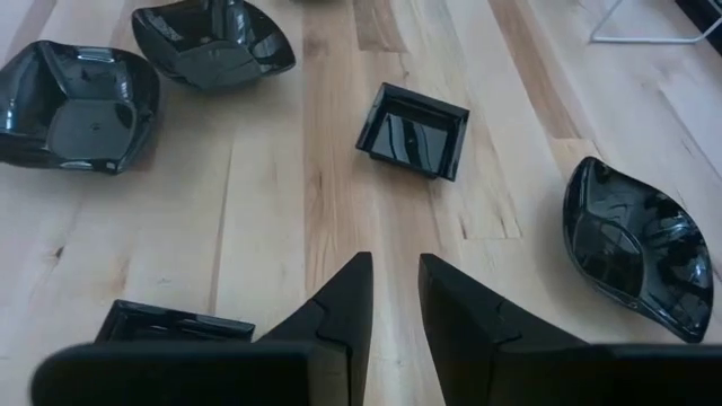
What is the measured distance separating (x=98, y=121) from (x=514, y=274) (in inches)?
10.12

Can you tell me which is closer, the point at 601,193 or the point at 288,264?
the point at 288,264

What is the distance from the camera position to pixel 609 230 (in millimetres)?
211

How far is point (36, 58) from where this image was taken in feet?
0.680

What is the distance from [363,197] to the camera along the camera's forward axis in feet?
0.727

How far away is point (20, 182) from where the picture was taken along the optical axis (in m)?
0.197

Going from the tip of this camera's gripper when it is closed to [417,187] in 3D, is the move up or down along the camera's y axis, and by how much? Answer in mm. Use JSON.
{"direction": "up", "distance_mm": 29}

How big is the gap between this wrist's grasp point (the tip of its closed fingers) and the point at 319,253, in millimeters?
98

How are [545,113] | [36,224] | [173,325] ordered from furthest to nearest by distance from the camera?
[545,113] → [36,224] → [173,325]

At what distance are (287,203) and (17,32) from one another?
22.6 cm

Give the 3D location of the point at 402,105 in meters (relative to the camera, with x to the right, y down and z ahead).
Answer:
(0.028, -0.068, 0.252)

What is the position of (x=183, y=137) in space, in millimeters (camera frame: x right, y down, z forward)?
(-110, -42, 226)

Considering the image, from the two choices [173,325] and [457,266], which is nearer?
[173,325]

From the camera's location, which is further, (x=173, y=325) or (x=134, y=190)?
(x=134, y=190)

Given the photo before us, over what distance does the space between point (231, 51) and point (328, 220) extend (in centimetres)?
13.3

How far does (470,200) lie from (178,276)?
172mm

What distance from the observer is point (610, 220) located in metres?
0.215

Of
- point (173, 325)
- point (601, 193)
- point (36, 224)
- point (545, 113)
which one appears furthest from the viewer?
point (545, 113)

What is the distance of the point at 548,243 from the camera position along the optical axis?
0.734ft

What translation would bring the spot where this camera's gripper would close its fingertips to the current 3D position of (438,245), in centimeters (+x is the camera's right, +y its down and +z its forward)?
(3.4, 0.5, 10.4)

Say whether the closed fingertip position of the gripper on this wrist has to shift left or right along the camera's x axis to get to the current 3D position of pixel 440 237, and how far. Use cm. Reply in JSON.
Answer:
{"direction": "right", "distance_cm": 3.6}

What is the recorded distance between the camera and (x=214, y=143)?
8.92 inches

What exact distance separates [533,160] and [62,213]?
286 mm

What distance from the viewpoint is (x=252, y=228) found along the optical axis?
20.2 cm

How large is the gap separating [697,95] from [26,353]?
0.496 m

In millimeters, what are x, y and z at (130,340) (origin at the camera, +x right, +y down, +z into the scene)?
(-103, 60, 162)

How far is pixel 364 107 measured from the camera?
10.17 inches
